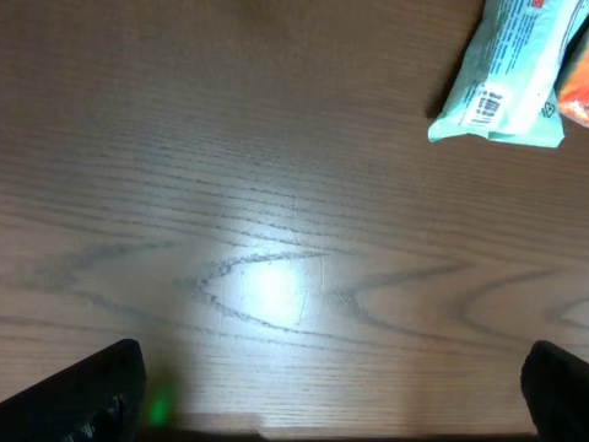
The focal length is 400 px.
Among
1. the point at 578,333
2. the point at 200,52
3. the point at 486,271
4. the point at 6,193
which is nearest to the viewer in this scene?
the point at 200,52

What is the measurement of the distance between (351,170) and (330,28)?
86 mm

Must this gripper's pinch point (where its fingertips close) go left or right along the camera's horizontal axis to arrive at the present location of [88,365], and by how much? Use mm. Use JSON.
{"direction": "left", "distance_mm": 48}

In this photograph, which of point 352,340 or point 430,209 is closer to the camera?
point 430,209

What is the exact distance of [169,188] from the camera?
0.260 meters

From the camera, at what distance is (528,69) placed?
20.3 centimetres

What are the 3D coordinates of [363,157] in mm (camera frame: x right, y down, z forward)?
(46, -42, 261)

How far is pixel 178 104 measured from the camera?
0.786 feet

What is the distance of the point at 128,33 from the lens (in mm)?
222

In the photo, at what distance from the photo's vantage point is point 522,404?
1.235ft

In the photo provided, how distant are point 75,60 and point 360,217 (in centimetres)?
19.3

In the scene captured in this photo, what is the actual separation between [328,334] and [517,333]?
172mm

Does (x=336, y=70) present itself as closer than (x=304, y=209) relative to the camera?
Yes

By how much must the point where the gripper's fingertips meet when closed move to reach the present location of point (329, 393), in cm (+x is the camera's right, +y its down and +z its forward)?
(2.3, 11.8, 25.3)

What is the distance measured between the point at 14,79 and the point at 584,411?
0.282m

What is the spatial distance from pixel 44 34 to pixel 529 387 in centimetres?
26.6

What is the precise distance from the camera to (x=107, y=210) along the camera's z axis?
0.263m

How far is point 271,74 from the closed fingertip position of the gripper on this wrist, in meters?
0.186

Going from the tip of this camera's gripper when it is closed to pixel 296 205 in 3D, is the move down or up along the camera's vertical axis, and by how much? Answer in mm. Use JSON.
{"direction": "up", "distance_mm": 44}

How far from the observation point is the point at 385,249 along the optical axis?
0.955 ft

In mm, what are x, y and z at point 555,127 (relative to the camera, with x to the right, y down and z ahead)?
(159, -57, 227)

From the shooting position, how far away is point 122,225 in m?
0.268

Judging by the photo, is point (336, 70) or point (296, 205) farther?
point (296, 205)

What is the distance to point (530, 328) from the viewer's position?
1.102ft

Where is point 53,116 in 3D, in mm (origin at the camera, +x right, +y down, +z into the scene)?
(-136, -59, 237)

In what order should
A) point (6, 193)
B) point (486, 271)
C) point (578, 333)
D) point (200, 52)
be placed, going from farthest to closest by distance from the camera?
point (578, 333) > point (486, 271) > point (6, 193) > point (200, 52)

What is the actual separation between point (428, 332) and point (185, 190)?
0.224m
